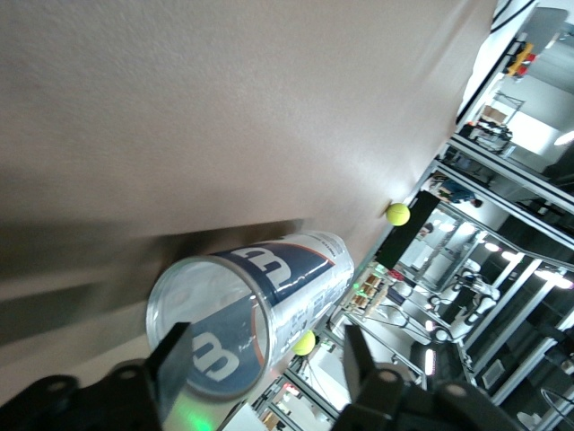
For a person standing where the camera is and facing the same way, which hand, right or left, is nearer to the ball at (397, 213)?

Right.

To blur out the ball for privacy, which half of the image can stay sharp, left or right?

Left.

